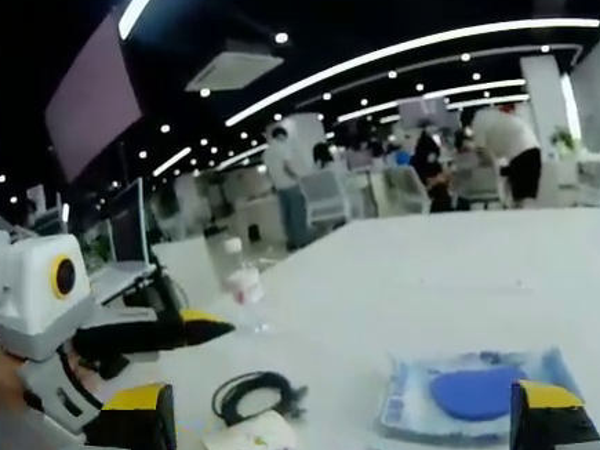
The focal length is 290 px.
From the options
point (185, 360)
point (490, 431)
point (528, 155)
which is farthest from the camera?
point (528, 155)

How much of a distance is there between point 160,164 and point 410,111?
4.369 metres

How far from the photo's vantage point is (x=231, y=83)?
3.431m

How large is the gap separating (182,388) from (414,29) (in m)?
4.434

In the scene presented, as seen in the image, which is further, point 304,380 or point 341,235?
point 341,235

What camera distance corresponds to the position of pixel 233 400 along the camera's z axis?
0.333 m

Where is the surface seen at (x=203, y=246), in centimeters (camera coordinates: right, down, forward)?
(-77.5, 15.5, 225.6)

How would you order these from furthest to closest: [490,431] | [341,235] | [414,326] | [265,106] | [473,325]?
[265,106] → [341,235] → [414,326] → [473,325] → [490,431]

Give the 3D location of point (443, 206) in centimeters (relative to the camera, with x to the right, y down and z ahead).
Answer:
(125.0, -19.0, 236.1)

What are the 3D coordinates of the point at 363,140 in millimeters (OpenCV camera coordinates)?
(792, -1115, 3633)

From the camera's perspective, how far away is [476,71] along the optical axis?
452.8cm

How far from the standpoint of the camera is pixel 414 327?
0.397 meters

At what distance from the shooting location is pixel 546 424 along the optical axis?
0.157ft

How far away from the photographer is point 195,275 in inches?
84.28

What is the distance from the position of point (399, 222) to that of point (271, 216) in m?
4.079

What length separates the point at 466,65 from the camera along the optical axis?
4.533 metres

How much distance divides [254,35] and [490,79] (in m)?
4.573

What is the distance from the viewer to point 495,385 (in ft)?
0.713

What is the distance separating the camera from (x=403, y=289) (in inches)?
21.00

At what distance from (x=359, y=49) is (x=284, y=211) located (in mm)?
2615

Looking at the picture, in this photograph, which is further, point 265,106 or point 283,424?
point 265,106

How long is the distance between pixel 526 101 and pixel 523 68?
79.9 cm

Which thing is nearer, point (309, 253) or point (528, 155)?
point (309, 253)
